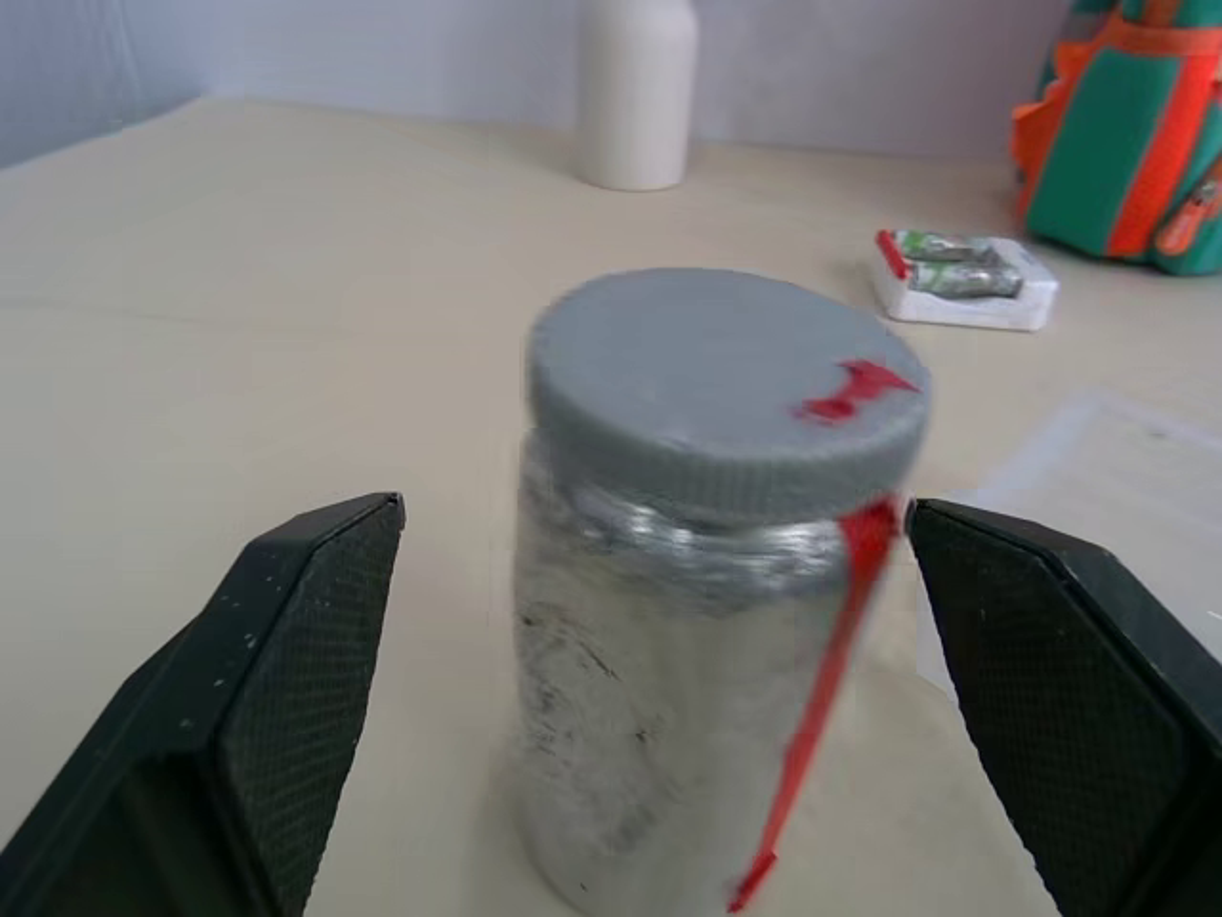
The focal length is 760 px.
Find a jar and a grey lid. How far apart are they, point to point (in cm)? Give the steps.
Jar: at (722, 444), depth ≈ 7.1 cm
Grey lid: at (684, 383), depth ≈ 8.0 cm
Difference across the image ≈ 0.7 cm
Depth difference = 8.0 − 7.1 = 0.9 cm
Straight-line distance = √(difference across the image² + depth difference²) = √(0.7² + 0.9²) = 1.1 cm
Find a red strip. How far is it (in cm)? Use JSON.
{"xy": [867, 530], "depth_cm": 8.3}
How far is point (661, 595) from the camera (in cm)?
7.9
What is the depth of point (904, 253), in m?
0.371
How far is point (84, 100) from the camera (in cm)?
71.9
